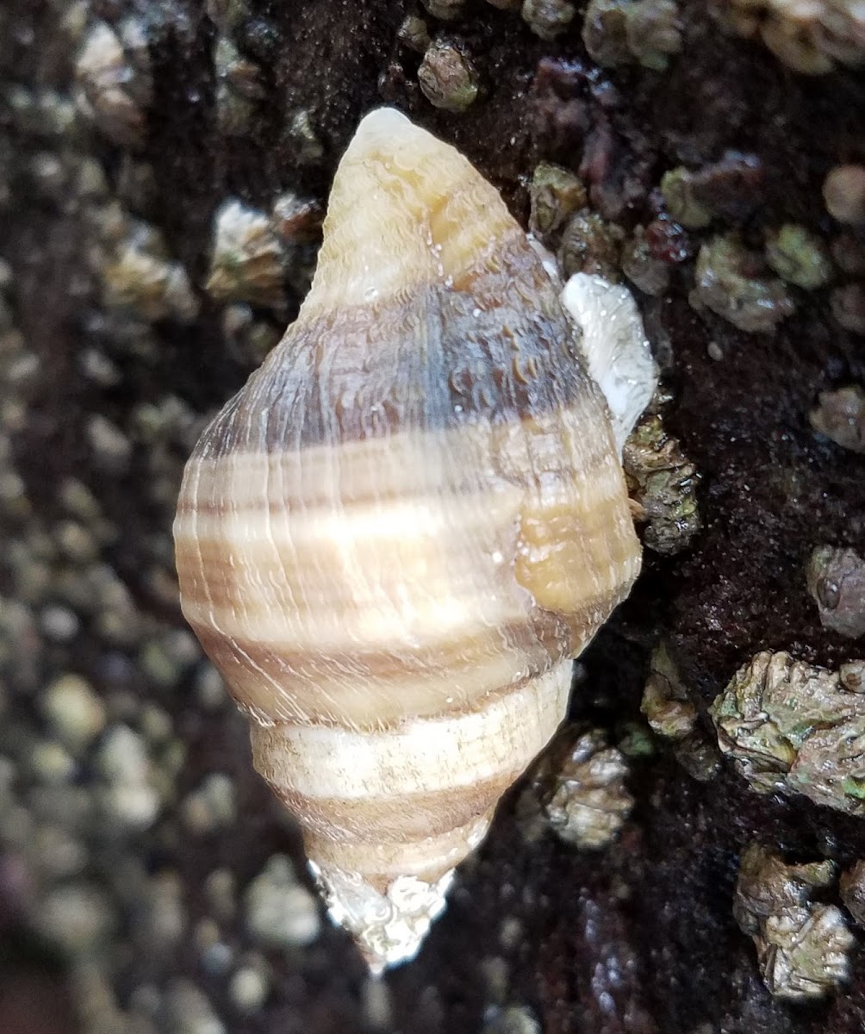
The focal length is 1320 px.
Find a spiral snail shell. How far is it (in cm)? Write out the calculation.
Position in the image: (404, 531)
Edges: (373, 965), (435, 140)
Apparent size = sqrt((435 - 373)^2 + (965 - 140)^2) = 827 px
Real size: about 2.7 cm
Distance from the camera = focal length * real size / apparent size = 1320 * 2.7 / 827 = 4.3 cm
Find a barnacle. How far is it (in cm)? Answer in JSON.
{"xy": [793, 924], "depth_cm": 4.8}
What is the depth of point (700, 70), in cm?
4.2
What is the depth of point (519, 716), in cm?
4.4
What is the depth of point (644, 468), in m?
0.048
